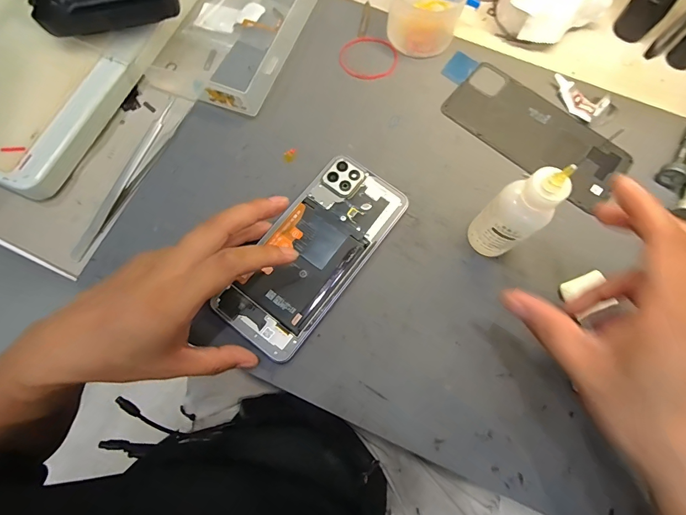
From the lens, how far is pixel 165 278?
211mm

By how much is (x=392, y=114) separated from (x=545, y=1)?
15.9 cm

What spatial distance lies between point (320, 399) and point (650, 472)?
18.0cm

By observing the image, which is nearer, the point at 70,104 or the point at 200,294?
the point at 200,294

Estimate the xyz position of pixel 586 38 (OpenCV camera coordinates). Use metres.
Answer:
(0.234, -0.210, 0.347)

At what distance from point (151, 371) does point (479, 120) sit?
31.7 centimetres

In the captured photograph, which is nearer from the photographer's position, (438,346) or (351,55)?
(438,346)

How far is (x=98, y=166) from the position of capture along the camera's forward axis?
1.014 feet

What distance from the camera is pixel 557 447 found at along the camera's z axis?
0.812ft

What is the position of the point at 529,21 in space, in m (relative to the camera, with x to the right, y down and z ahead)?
(0.164, -0.207, 0.318)

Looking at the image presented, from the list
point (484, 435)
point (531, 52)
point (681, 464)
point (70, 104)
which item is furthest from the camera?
point (531, 52)

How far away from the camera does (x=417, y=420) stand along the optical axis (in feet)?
0.826

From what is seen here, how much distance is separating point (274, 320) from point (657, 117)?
1.222ft

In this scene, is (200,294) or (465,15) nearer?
(200,294)

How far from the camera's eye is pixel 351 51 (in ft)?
1.105

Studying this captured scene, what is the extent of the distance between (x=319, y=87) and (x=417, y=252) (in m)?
0.171

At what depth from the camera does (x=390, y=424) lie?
251 mm

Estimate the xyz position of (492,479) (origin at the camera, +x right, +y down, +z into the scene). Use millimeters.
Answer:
(100, 149, 242)

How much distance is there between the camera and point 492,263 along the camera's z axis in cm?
28.2

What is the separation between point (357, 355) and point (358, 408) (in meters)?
0.036

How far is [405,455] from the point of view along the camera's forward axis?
20.36 inches

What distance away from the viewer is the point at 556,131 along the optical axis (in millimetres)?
312

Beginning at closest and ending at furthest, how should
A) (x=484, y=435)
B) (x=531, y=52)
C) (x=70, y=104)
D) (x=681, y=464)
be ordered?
(x=681, y=464), (x=484, y=435), (x=70, y=104), (x=531, y=52)
